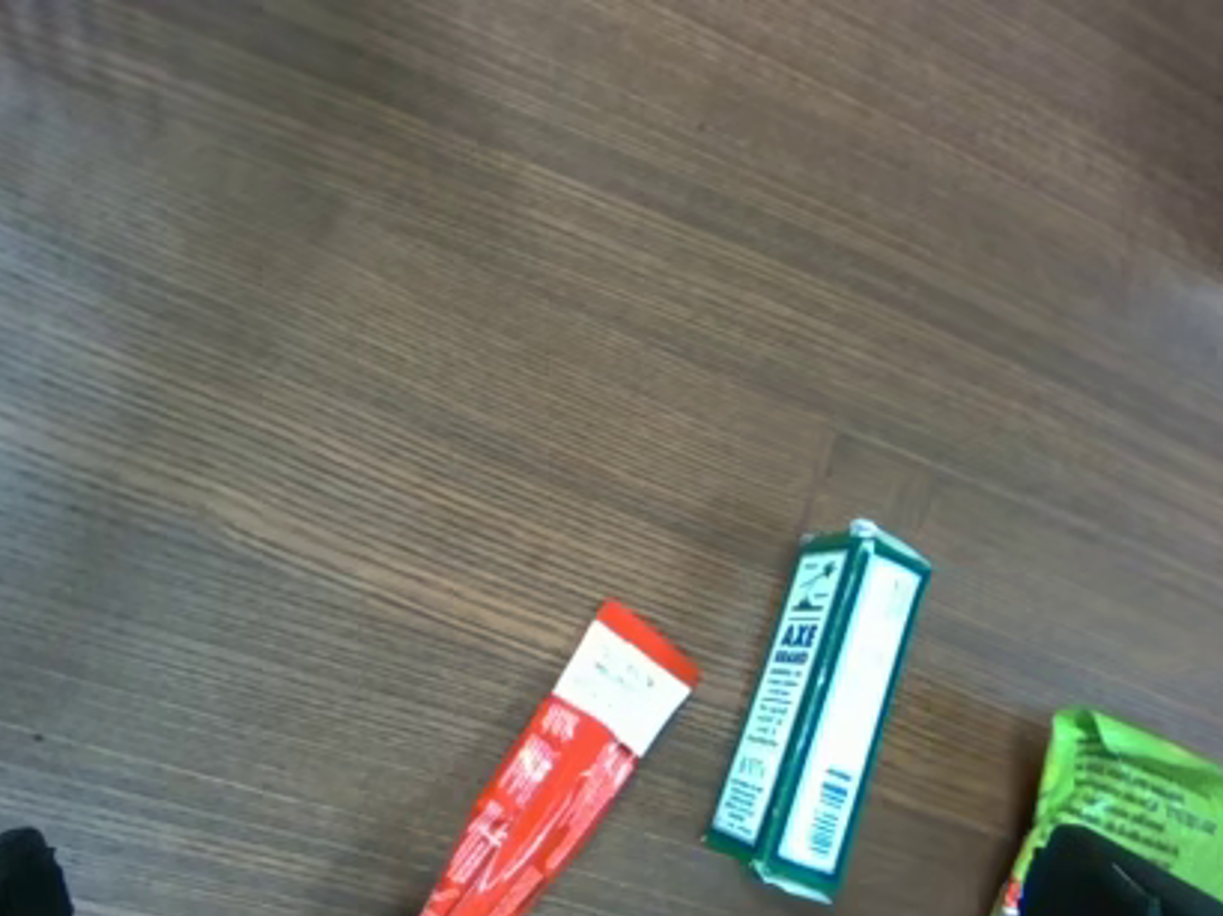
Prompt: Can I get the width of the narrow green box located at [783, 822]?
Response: 3.5 centimeters

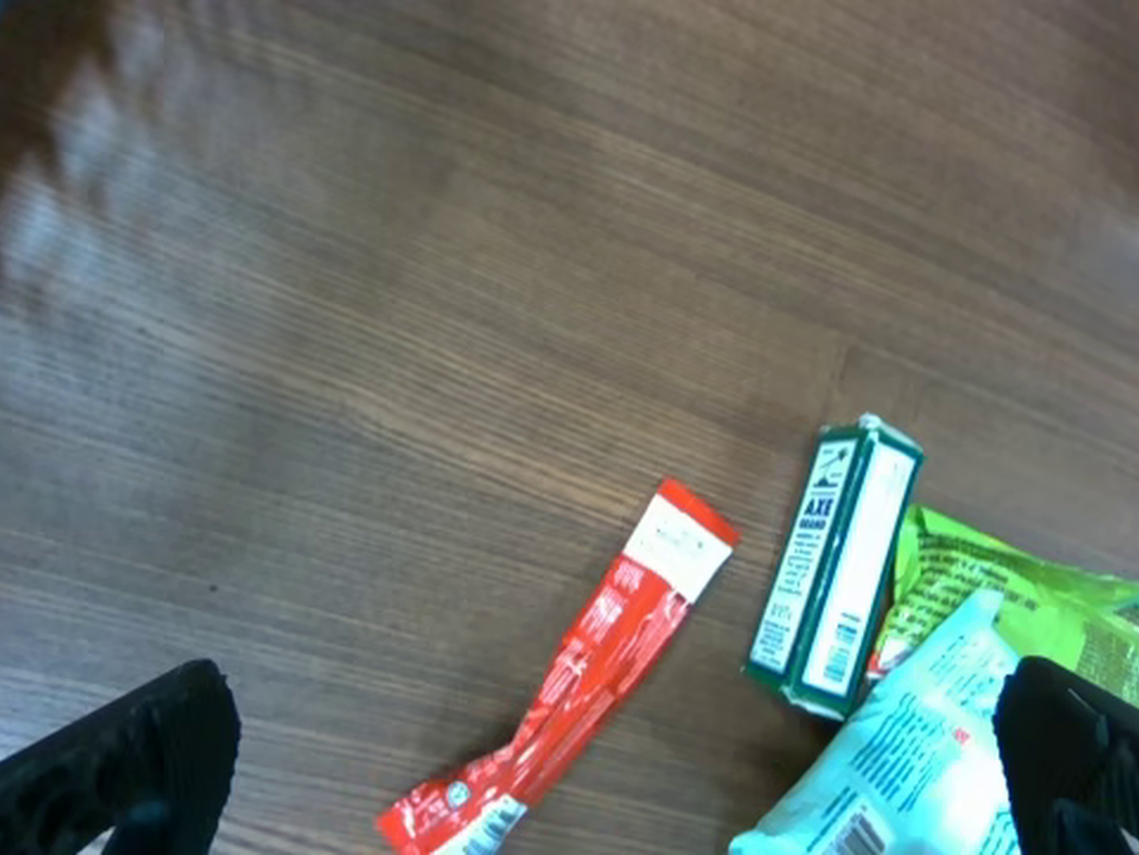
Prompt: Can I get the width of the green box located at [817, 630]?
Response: 3.6 centimeters

